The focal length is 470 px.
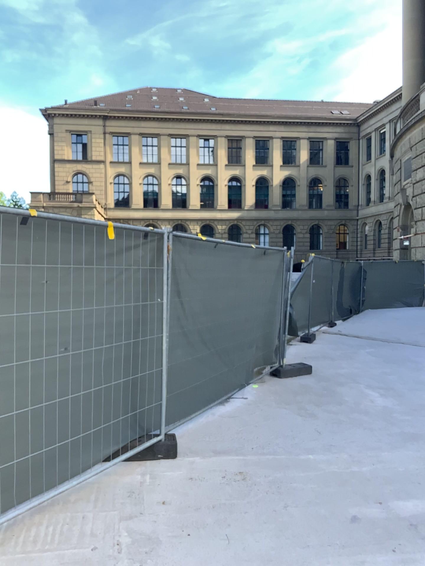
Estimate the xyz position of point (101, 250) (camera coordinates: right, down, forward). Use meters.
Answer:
(-0.84, -0.21, 3.62)

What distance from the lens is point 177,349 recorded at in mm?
4762

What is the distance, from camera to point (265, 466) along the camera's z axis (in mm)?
3943

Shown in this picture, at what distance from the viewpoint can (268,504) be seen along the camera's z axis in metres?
3.31

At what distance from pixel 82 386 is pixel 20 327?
33.6 inches

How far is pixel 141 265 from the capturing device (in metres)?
4.13

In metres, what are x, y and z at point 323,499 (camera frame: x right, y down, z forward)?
(0.80, 1.60, 3.40)

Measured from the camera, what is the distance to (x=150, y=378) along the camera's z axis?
446cm

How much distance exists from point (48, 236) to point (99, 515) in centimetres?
186

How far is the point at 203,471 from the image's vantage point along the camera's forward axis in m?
3.82

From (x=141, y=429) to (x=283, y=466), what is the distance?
1306 millimetres

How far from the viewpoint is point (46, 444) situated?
11.1 feet

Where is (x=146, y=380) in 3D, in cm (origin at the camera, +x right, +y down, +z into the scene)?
(-61, 97, 443)

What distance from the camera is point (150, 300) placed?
4387 mm

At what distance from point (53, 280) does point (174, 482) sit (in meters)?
1.76

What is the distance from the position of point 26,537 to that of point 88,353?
1.35 m

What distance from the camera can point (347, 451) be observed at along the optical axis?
4.30 meters
